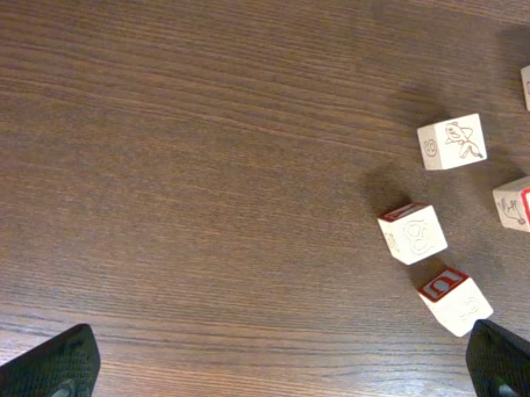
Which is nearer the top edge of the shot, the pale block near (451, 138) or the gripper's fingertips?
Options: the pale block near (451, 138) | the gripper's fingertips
the pale block near (451, 138)
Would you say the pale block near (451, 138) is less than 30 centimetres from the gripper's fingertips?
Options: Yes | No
Yes
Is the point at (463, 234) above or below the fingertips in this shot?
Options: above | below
above
